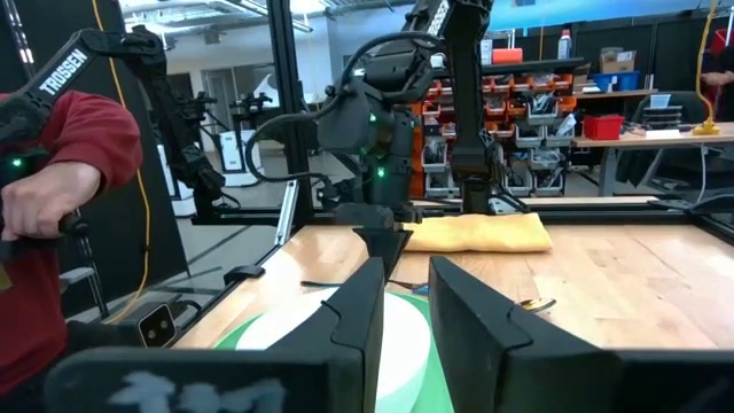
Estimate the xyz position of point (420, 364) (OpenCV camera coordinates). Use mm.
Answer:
(37, 112, 266)

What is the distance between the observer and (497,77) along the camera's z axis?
6.938ft

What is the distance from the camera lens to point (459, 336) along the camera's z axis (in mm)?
79

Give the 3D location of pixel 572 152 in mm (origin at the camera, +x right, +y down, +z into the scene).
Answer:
(1354, -376, 2452)

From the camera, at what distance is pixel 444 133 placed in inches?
92.24

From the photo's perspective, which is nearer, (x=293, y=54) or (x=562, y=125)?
(x=293, y=54)

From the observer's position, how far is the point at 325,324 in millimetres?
66

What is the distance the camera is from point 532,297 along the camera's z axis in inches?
18.10

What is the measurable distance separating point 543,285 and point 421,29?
0.37m

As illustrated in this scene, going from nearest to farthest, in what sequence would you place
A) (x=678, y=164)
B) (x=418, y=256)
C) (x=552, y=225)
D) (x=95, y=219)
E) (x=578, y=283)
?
(x=578, y=283), (x=418, y=256), (x=552, y=225), (x=95, y=219), (x=678, y=164)

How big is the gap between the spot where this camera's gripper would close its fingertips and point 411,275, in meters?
0.44

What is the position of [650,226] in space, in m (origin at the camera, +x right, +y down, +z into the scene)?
(0.496, 0.032, 0.648)

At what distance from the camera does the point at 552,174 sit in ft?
7.05

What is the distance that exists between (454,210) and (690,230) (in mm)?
395

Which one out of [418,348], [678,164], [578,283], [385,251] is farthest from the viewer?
[678,164]

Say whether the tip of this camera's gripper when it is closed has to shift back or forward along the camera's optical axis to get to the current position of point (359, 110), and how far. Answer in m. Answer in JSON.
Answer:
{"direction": "forward", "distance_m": 0.262}

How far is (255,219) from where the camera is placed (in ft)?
2.73

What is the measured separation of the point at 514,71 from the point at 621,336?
2.01 metres

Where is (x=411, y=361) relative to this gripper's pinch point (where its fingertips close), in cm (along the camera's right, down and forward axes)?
(2.0, 9.2, 15.9)

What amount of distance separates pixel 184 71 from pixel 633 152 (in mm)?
5068

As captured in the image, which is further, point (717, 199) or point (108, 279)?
point (108, 279)

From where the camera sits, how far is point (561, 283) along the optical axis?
1.590 ft

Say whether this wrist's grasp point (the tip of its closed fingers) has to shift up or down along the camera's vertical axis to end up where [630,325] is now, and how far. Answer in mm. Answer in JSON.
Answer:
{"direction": "down", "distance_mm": 106}

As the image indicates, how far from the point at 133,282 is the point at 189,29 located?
3836 millimetres

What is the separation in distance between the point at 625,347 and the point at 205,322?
46.6 cm

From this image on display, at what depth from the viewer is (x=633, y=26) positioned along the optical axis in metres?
3.64
